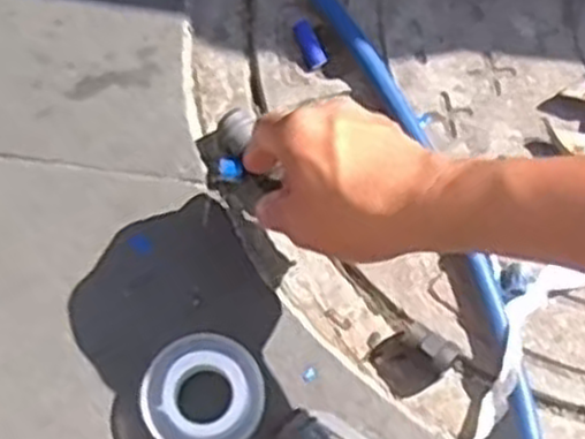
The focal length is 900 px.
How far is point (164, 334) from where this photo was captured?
575 millimetres

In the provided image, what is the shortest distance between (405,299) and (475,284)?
0.047 meters

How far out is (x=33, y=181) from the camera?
0.613 metres

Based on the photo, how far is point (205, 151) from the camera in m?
0.629

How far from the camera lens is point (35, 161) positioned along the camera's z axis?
0.617m

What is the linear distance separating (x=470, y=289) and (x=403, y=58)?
18.1cm

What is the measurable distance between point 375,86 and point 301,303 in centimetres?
16.7

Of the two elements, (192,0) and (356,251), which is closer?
(356,251)

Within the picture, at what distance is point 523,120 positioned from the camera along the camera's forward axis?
635mm

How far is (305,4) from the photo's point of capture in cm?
66.4

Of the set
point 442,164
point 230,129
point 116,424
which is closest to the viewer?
point 442,164

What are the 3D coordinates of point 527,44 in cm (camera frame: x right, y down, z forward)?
(17.7, -13.2, 66.1)

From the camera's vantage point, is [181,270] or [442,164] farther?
[181,270]

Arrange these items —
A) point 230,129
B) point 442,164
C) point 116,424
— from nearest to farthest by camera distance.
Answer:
1. point 442,164
2. point 116,424
3. point 230,129

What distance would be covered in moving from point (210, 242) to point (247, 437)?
0.129 m

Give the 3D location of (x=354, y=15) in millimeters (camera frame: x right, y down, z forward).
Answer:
(46, -152, 661)

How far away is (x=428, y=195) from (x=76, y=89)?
0.311 meters

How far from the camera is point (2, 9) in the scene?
659 mm

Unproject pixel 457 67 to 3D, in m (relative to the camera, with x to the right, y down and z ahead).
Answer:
(0.122, -0.112, 0.651)

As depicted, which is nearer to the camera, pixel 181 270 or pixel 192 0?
pixel 181 270

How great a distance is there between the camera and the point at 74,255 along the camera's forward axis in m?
0.595

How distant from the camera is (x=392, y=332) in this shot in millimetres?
583

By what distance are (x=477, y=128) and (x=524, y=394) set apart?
0.192 m
